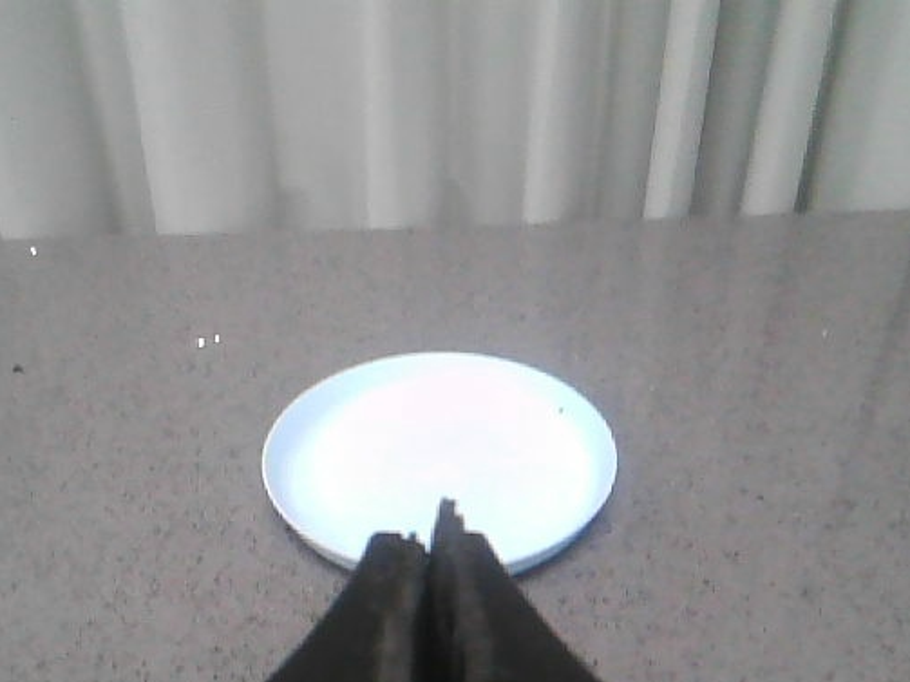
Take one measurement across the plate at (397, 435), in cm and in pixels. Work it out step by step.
Actual size: about 18.4 cm
Edges: (263, 455), (615, 467)
Size in the image = sqrt((615 - 263)^2 + (467 - 455)^2) = 352 px
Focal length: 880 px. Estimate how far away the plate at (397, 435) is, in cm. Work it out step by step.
Distance = focal length * actual size / size in the image = 880 * 18.4 / 352 = 46.0 cm
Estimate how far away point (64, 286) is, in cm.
67.7
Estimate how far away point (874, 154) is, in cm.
75.0
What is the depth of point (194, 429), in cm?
52.1
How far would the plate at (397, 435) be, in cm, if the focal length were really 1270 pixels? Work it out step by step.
Distance = focal length * actual size / size in the image = 1270 * 18.4 / 352 = 66.4 cm
